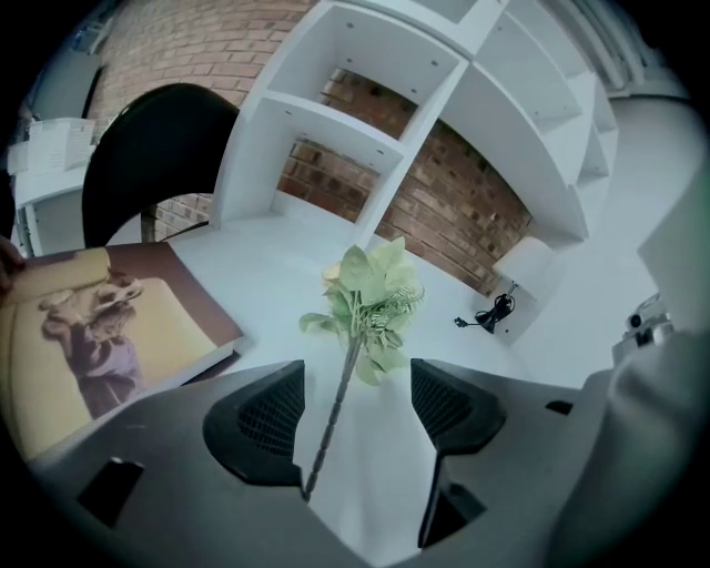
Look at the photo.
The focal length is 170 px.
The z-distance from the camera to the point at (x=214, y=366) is 109 millimeters.
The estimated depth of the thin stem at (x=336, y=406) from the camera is 118 millimeters.
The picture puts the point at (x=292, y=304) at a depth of 195 millimeters.
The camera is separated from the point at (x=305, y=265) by 284 millimeters.
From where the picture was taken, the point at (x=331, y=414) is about 111 millimeters away.
